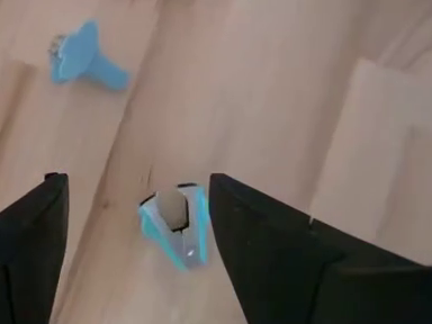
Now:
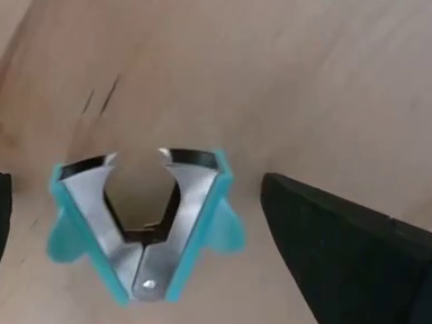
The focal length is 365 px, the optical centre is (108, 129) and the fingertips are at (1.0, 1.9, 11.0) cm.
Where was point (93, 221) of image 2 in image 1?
[158, 223]
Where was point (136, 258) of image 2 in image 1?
[180, 239]
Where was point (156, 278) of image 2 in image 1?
[193, 249]
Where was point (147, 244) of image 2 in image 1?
[182, 231]
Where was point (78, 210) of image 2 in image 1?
[149, 218]
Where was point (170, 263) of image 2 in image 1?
[194, 244]
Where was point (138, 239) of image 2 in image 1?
[178, 229]
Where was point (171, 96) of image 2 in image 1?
[175, 167]
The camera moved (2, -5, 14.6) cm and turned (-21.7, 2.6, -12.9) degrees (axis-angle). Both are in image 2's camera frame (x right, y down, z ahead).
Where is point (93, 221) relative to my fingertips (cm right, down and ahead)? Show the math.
Same point in image 1: (158, 223)
Lens distortion: small
Without the rotation = (158, 223) rotated by (21.7, -2.6, 12.9) degrees = (134, 90)
Disparity in y = 90 - 221 = -131 px
Pixels from centre = 90 - 129 = -39 px
Depth = (focal length * move down - pixels from centre * move ahead) / disparity = (365 * (-5) - (-39) * 14.6) / (-131) = (-1825 - (-569.4)) / (-131) = -1255.6 / (-131) = 9.6 cm
Right of the camera = (x - centre x) * depth / focal length = (93 - 108) * 9.6 / 365 = -0.4 cm
Down from the camera = (y - centre y) * depth / focal length = (221 - 129) * 9.6 / 365 = 2.4 cm
Offset = (right, down, depth) - fingertips = (-0.4, 2.4, 9.6) - (1.0, 1.9, 11.0) = (-1.4, 0.5, -1.4) cm
Between the fingers? yes
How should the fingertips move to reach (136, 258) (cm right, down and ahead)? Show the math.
Same point in image 1: (180, 239)
Lens distortion: small
Without the rotation = (180, 239) rotated by (21.7, -2.6, 12.9) degrees = (150, 109)
Disparity in y = 109 - 258 = -149 px
Pixels from centre = 109 - 129 = -20 px
Depth = (focal length * move down - pixels from centre * move ahead) / disparity = (365 * (-5) - (-20) * 14.6) / (-149) = (-1825 - (-292)) / (-149) = -1533 / (-149) = 10.3 cm
Right of the camera = (x - centre x) * depth / focal length = (136 - 108) * 10.3 / 365 = 0.8 cm
Down from the camera = (y - centre y) * depth / focal length = (258 - 129) * 10.3 / 365 = 3.6 cm
Offset = (right, down, depth) - fingertips = (0.8, 3.6, 10.3) - (1.0, 1.9, 11.0) = (-0.2, 1.7, -0.7) cm
Between the fingers? maybe
